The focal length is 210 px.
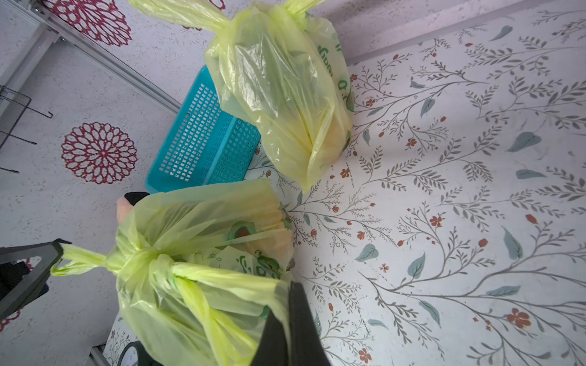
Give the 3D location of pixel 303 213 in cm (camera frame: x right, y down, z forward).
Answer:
(2.4, 5.8, 37.3)

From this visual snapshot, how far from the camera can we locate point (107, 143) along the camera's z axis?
0.616 m

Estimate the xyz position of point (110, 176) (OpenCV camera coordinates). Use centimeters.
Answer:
(-54.8, -0.8, 62.3)

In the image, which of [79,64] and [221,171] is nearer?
[221,171]

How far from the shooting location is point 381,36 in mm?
417

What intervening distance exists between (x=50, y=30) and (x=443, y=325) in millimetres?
959

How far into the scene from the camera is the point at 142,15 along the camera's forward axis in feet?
1.550

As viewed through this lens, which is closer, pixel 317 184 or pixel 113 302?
pixel 317 184

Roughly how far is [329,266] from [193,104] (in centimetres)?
52.7

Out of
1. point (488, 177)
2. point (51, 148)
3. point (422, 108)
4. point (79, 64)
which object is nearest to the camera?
point (488, 177)

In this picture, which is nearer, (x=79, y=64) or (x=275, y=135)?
(x=275, y=135)

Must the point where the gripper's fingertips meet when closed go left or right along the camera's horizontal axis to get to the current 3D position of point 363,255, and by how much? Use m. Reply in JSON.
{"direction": "right", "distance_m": 0.105}

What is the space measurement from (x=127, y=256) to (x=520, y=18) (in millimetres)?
559

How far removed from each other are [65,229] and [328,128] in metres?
0.731

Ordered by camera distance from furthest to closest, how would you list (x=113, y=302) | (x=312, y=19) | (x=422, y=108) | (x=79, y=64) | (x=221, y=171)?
(x=113, y=302), (x=79, y=64), (x=221, y=171), (x=422, y=108), (x=312, y=19)

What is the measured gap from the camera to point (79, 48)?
1.827ft

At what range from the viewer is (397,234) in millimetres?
284

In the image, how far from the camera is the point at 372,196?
1.046ft

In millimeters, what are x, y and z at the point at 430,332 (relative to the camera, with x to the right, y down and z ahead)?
(160, 164, 234)

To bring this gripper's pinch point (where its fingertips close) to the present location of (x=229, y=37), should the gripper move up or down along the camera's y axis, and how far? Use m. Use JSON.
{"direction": "up", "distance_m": 0.201}

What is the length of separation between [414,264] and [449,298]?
0.044 meters

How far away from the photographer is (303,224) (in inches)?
14.39

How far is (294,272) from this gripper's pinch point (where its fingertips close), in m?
0.267

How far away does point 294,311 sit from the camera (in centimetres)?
7.4

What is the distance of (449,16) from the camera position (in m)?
0.360

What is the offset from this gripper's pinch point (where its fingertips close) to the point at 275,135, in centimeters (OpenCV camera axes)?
(-2.0, -10.3, 16.8)

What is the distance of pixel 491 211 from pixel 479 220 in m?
0.016
